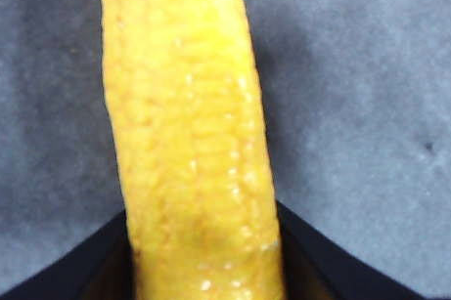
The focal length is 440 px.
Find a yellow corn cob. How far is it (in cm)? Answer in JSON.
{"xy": [181, 77], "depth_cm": 9.9}
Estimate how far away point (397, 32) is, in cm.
14.7
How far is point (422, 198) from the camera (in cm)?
15.5
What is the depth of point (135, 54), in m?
0.101
